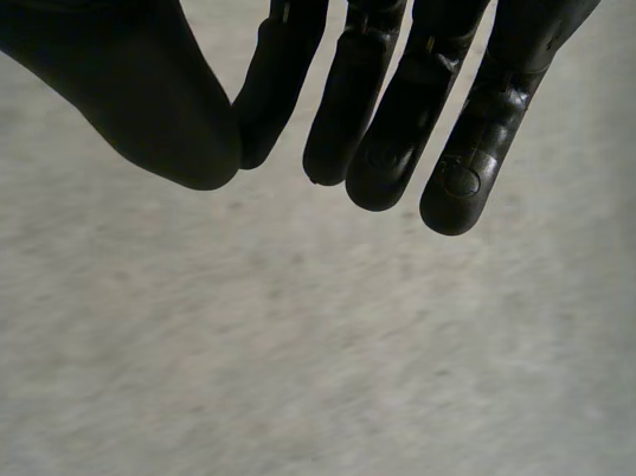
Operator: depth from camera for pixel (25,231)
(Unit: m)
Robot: around 0.471 m
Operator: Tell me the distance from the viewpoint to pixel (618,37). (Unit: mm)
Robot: around 918 mm
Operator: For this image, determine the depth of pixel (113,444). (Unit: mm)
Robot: around 514 mm
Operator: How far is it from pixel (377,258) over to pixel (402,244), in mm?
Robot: around 48 mm
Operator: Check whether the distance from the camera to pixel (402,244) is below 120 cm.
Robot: yes
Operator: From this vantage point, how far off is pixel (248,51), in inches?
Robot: around 22.7 in
